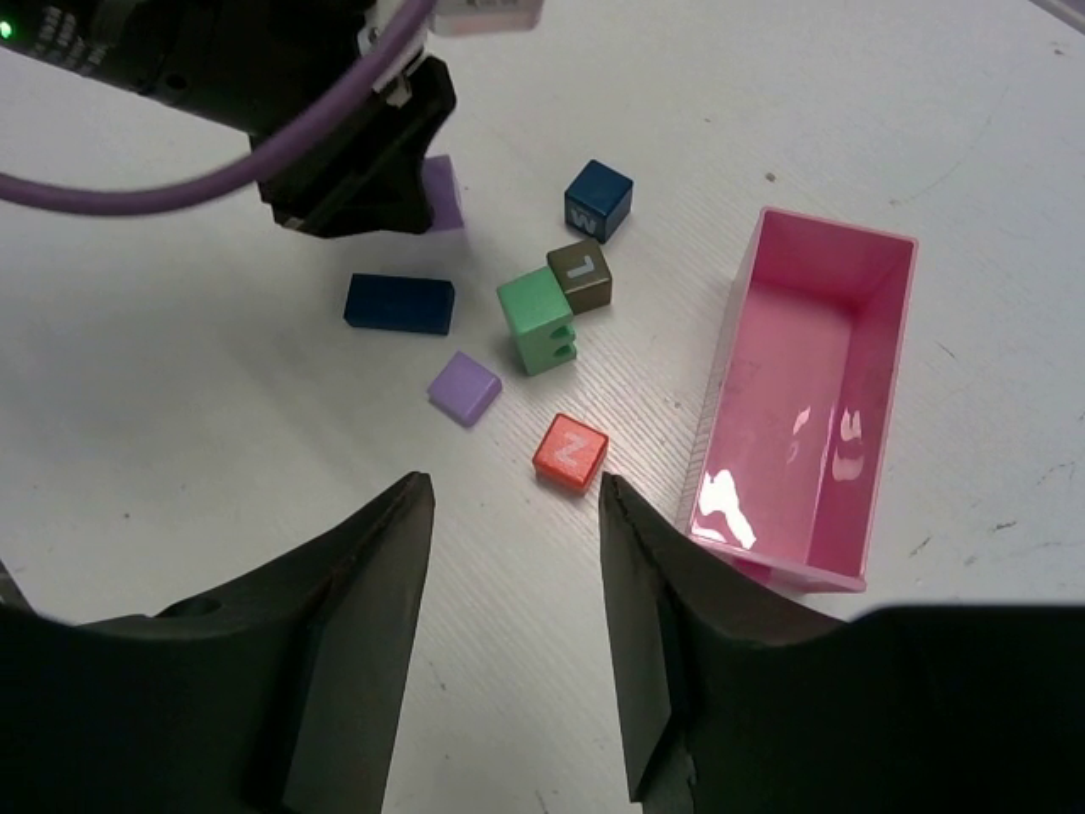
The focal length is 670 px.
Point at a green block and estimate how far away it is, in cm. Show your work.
Position in the image: (536, 309)
Edge pixels: (510, 332), (570, 308)
Size in pixels = √((570 − 510)² + (332 − 308)²) = 65 px
Real size ≈ 3.1 cm
Distance = focal length × real size / size in pixels = 670 × 3.1 / 65 = 32.0 cm
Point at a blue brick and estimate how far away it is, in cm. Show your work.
Position in the image: (600, 194)
Edge pixels: (581, 232), (613, 172)
Size in pixels = √((613 − 581)² + (232 − 172)²) = 68 px
Real size ≈ 3.8 cm
Distance = focal length × real size / size in pixels = 670 × 3.8 / 68 = 37.4 cm
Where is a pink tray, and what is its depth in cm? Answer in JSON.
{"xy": [782, 487], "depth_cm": 34.8}
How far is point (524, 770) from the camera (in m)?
0.321
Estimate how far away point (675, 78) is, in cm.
42.9
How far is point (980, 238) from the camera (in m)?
0.385
